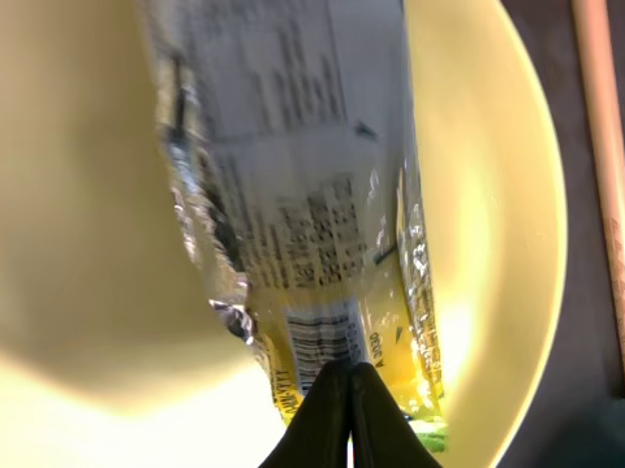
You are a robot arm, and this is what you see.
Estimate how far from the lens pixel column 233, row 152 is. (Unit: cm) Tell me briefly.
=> 7.6 cm from the camera.
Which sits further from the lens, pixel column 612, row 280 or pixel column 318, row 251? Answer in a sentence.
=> Pixel column 612, row 280 is the more distant one.
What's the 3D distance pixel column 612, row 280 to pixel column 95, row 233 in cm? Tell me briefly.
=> About 15.0 cm, straight-line.
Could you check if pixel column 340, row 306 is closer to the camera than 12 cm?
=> Yes.
